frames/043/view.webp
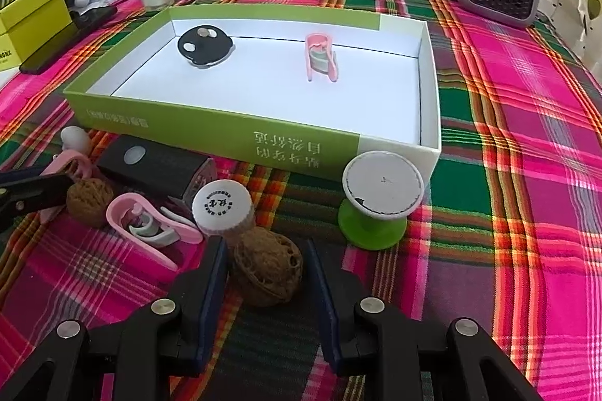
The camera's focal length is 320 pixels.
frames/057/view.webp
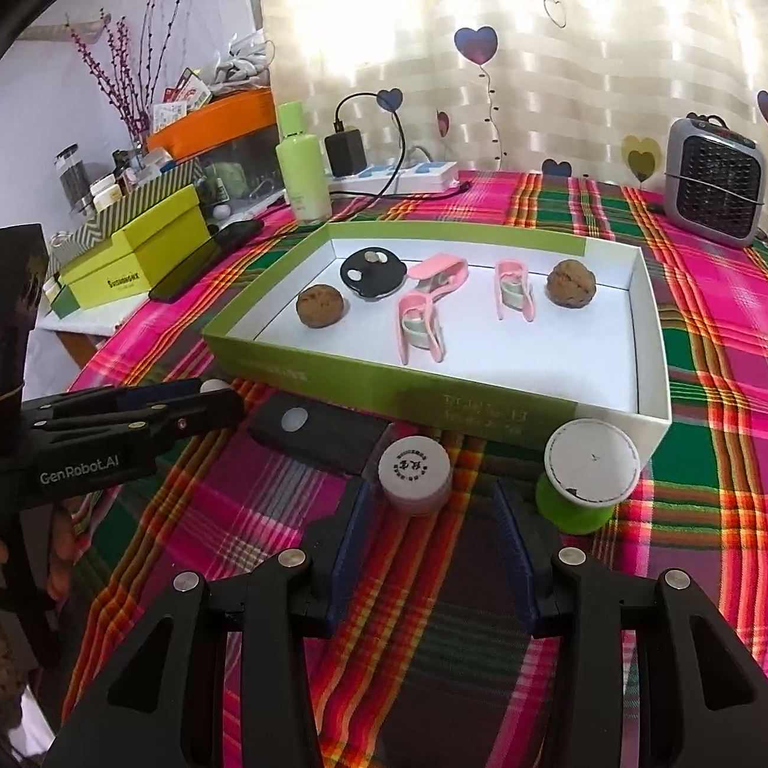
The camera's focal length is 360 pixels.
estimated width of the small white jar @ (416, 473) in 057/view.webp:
2.7 cm.
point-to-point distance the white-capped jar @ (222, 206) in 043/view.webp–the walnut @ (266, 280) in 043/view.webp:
4.3 cm.
